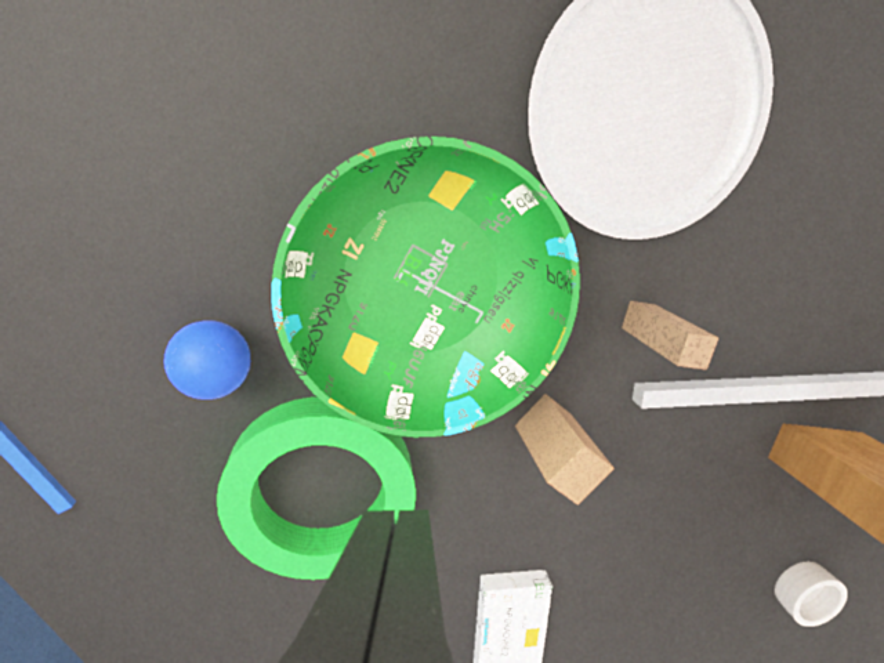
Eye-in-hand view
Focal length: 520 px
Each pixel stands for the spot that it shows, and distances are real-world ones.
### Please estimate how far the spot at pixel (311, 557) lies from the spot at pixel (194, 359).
~14.2 cm

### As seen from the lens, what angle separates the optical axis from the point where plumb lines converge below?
~21°

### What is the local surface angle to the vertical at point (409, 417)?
~11°

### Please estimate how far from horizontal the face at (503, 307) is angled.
~32°

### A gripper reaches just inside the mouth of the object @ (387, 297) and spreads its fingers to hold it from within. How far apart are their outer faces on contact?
~14.0 cm

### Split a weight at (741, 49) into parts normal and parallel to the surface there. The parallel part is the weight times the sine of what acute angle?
~21°

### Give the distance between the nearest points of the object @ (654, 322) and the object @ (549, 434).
~6.1 cm

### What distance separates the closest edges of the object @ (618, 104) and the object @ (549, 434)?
~10.2 cm

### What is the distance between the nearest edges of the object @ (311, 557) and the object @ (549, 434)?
~6.9 cm

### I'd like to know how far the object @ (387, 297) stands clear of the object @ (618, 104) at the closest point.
~1.8 cm

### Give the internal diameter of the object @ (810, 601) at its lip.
~3.5 cm

